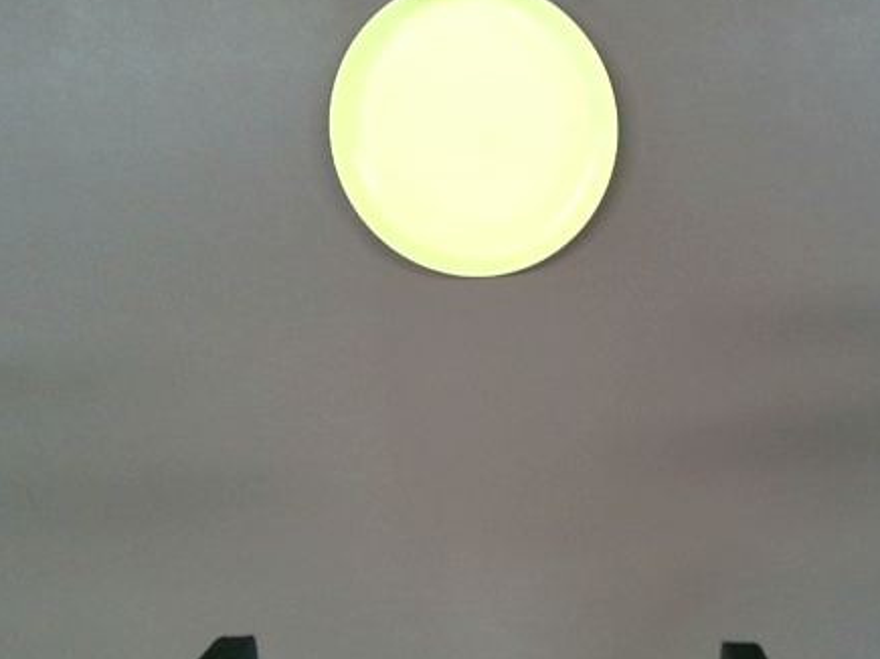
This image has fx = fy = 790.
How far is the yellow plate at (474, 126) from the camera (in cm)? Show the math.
Real size: about 18.5 cm
Edge pixels: (330, 126), (618, 126)
Size in the image = 618 - 330 = 288 px
Depth = focal length * real size / size in the image = 790 * 18.5 / 288 = 50.7 cm
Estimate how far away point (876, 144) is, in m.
0.525
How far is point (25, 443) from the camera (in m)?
0.574
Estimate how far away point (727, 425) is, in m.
0.581
